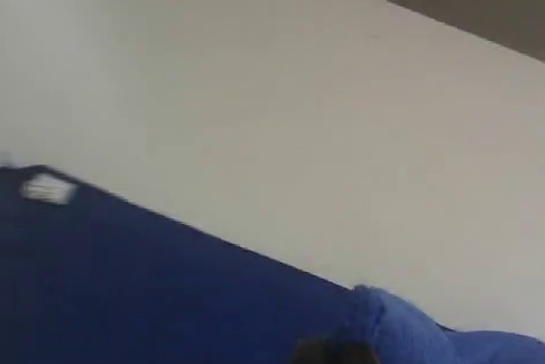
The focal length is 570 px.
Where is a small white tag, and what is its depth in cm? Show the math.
Location: (47, 188)
Edges: (23, 183), (73, 193)
Span in the image = √((73 − 23)² + (193 − 183)²) = 51 px
Physical span ≈ 3.6 cm
Distance = focal length × physical span ÷ span in the image = 570 × 3.6 ÷ 51 = 40.2 cm
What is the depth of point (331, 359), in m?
0.10
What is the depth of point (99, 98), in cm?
43.1
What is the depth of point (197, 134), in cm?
42.4
